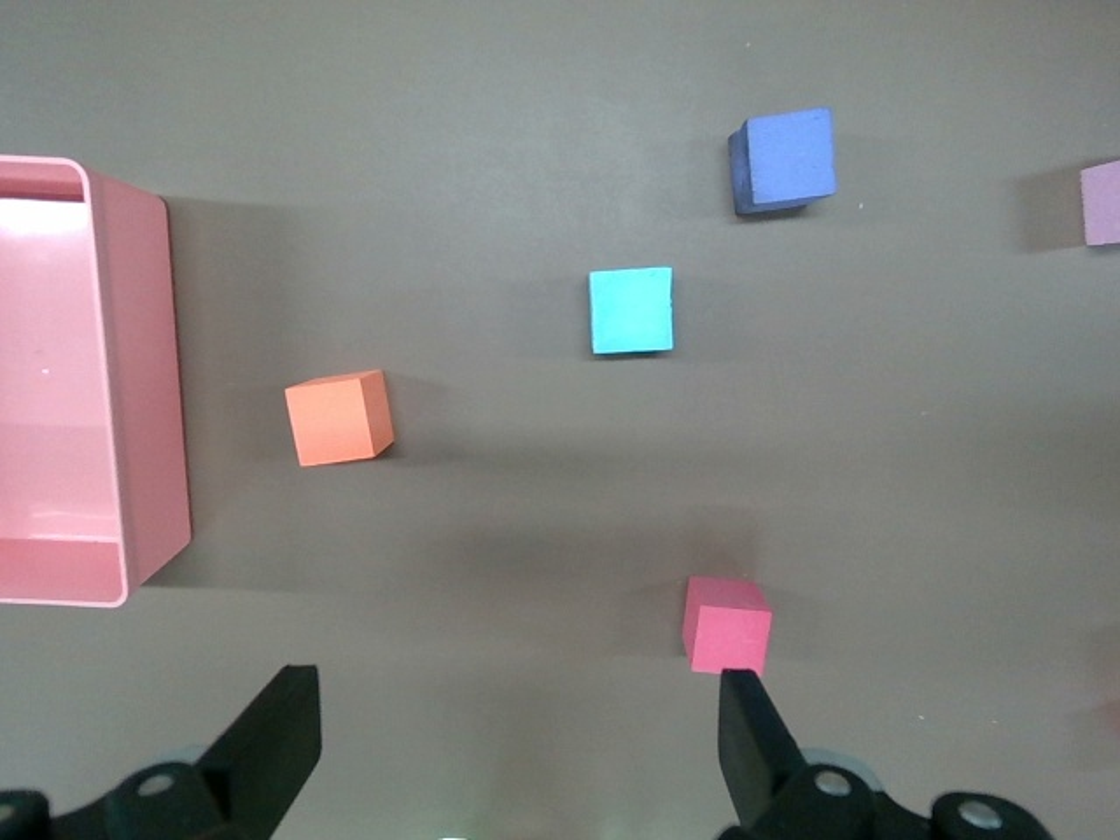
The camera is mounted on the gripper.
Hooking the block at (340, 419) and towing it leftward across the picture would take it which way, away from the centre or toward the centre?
away from the centre
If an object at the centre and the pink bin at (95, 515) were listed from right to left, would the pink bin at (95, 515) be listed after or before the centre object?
after
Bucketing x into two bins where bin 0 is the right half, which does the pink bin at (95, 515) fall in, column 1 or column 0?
column 1
